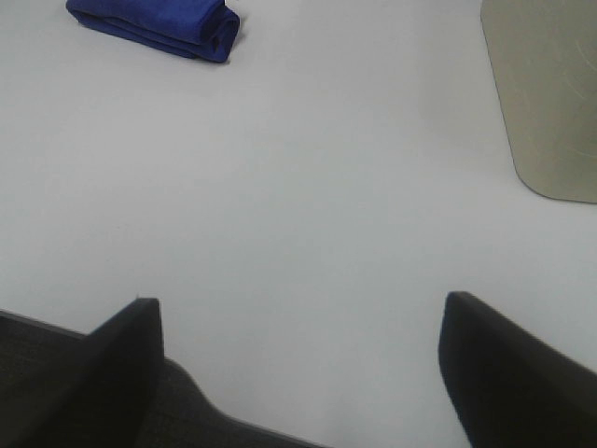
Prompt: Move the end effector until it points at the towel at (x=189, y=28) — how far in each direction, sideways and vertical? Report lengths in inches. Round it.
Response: left by 4, up by 3

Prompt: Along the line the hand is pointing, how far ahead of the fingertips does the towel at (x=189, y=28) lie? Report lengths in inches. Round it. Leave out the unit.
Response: 14

